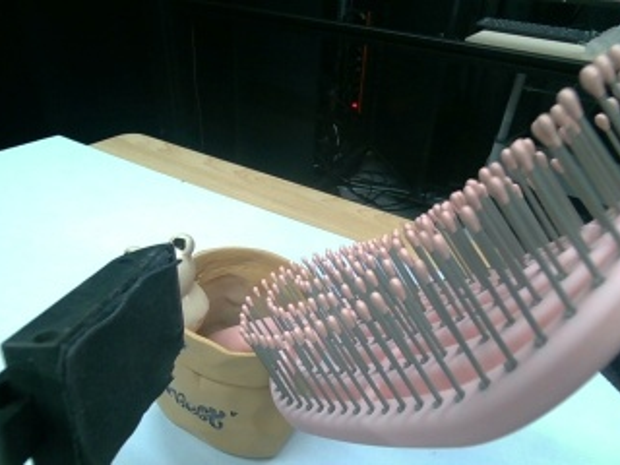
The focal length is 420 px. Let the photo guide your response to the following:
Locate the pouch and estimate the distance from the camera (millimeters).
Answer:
(219, 386), 174 millimeters

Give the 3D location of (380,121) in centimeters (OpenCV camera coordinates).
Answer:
(31.7, -49.5, 185.4)

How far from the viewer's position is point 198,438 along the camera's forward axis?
208mm

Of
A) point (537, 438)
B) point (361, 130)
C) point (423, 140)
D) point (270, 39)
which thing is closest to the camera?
point (537, 438)

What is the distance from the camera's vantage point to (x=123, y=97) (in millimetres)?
1308

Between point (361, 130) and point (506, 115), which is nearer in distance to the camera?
point (506, 115)

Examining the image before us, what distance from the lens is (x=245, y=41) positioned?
1.345 meters

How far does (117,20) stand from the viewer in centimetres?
121.3

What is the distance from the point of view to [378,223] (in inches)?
16.67

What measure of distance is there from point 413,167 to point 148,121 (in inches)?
39.17

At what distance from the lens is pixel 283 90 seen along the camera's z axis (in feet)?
4.878

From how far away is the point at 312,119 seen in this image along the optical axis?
1575 mm

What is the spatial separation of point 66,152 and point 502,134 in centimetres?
135.4

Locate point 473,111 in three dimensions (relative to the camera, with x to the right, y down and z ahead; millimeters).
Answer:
(590, -436, 1475)

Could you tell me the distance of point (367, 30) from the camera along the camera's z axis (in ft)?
3.168

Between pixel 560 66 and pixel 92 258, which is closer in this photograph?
pixel 92 258

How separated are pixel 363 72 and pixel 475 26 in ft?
2.280

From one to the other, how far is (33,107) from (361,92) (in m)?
1.283

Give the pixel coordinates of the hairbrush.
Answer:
(510, 320)
